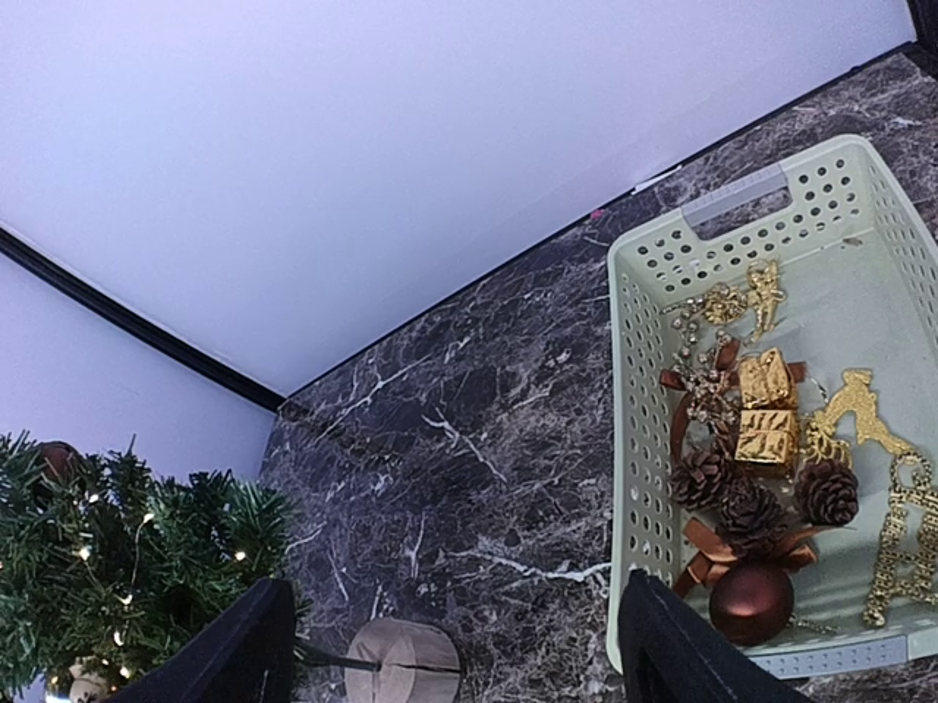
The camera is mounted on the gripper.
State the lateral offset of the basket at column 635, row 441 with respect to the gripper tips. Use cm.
Right 10.6 centimetres

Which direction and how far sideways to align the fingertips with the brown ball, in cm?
Right 15.1 centimetres

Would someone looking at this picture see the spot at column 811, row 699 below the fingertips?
Yes

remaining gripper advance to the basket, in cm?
17.2 centimetres

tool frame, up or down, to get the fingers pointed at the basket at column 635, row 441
Down

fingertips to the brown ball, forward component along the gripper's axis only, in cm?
6.9 centimetres

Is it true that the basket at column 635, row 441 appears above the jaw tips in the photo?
Yes

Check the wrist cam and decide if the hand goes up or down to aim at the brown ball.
Down

